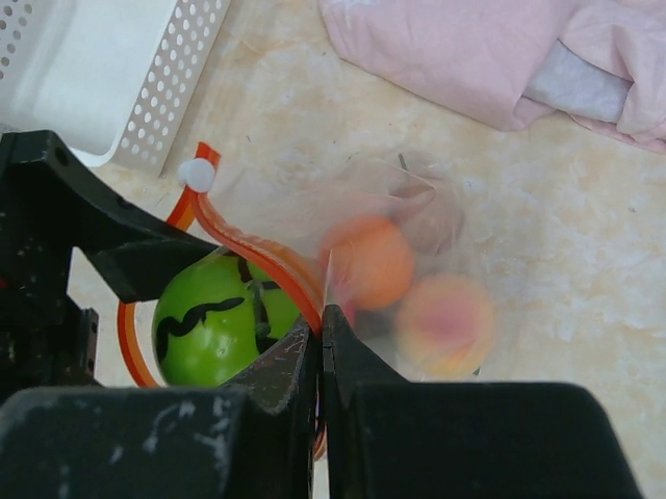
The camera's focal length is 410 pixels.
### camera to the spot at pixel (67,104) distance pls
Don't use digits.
Forty-two centimetres

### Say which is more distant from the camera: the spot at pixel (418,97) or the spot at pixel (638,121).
The spot at pixel (418,97)

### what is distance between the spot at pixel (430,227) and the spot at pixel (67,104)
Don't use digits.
Thirty-nine centimetres

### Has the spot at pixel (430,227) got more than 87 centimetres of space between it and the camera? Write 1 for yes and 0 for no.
0

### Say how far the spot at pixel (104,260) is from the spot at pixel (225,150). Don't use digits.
Twenty-three centimetres

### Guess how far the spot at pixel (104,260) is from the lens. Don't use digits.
Nineteen centimetres

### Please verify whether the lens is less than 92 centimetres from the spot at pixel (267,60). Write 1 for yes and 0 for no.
1

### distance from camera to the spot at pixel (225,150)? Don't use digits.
Forty centimetres

